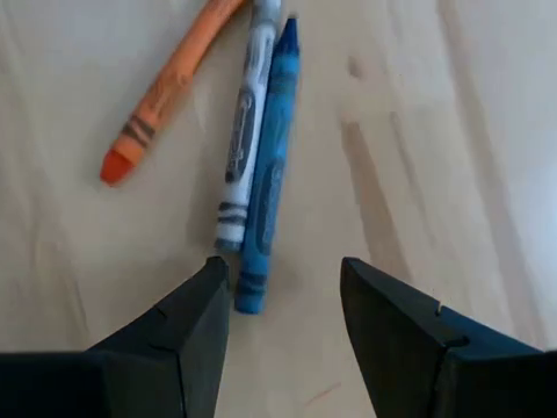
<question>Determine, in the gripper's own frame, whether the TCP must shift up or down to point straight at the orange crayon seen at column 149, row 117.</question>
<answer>up</answer>
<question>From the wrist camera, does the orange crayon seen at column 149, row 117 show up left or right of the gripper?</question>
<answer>left</answer>
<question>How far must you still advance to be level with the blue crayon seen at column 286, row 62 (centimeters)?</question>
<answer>2.5</answer>
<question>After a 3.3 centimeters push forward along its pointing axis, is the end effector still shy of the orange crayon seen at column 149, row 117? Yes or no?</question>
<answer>no</answer>
